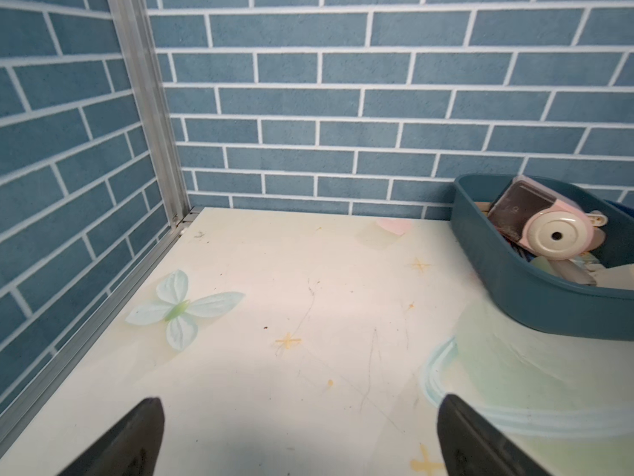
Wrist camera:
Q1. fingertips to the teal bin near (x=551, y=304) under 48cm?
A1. yes

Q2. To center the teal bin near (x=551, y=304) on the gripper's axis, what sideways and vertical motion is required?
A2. right by 22.1cm, down by 7.4cm

